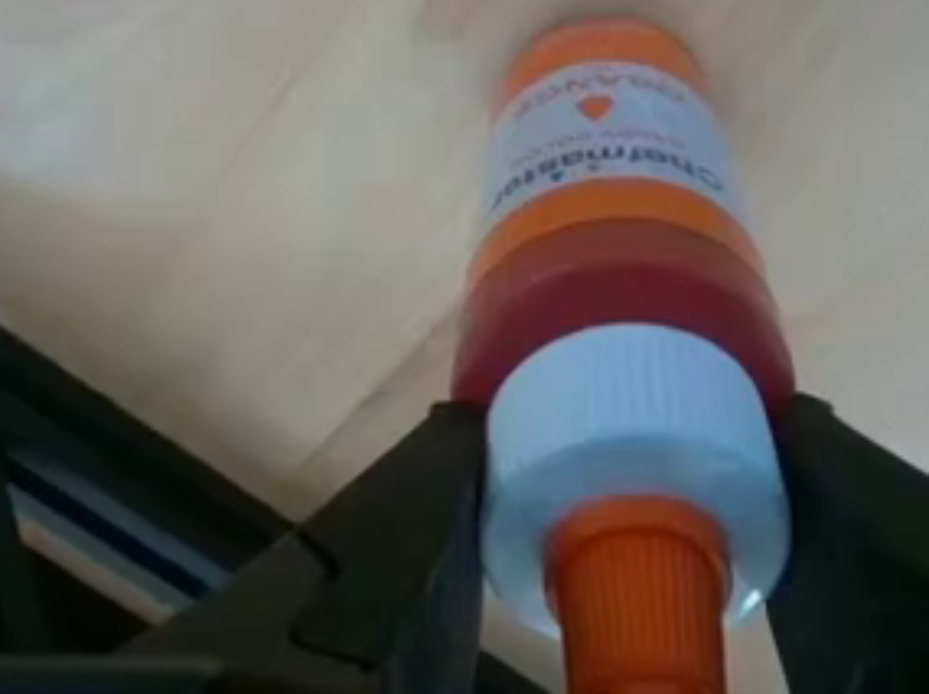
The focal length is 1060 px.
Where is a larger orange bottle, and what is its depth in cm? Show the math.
Position in the image: (620, 347)
Edges: (490, 426), (767, 426)
Size in pixels = 767 - 490 = 277 px
True size: about 2.4 cm
Depth = focal length * true size / size in pixels = 1060 * 2.4 / 277 = 9.2 cm
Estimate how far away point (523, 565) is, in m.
0.09
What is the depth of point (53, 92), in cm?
17.7
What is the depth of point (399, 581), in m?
0.07
